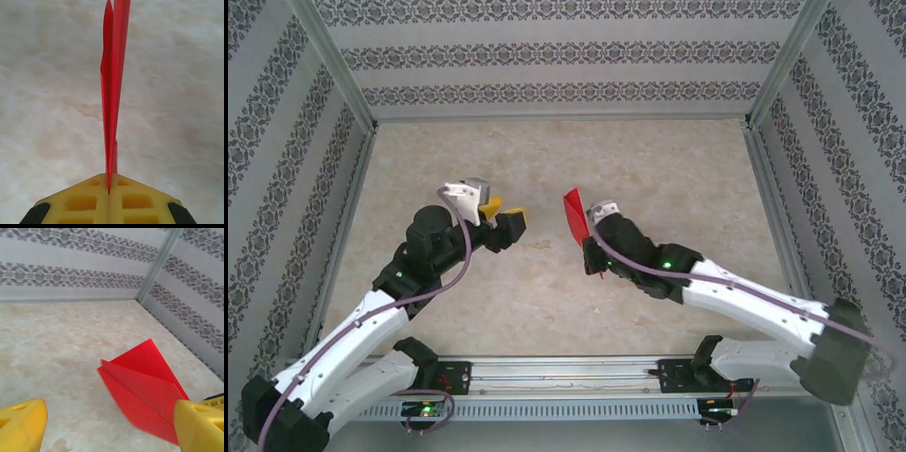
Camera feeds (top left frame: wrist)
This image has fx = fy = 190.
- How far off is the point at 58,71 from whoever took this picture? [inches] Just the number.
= 13.6
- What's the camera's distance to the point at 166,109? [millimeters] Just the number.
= 284
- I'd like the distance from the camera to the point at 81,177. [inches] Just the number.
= 10.4
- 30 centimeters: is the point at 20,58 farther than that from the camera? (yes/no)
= yes
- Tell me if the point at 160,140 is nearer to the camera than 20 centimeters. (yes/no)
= no
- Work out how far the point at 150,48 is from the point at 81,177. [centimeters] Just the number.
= 24.7
